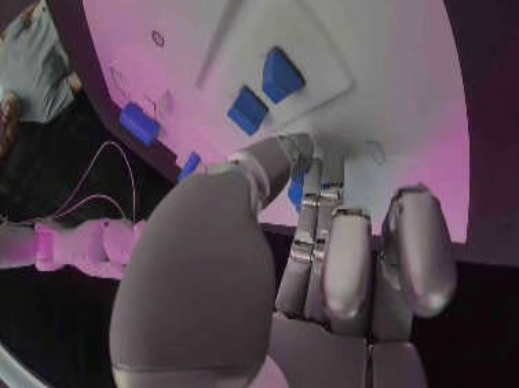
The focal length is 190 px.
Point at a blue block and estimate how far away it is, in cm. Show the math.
Location: (281, 79)
Endpoints: (265, 61), (291, 92)
Span in pixels = √((291 - 265)² + (92 - 61)²) = 40 px
True span ≈ 1.8 cm
Distance = focal length × true span / span in pixels = 190 × 1.8 / 40 = 8.6 cm
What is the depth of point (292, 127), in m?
0.13
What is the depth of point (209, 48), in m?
0.10
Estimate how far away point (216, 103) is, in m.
0.15
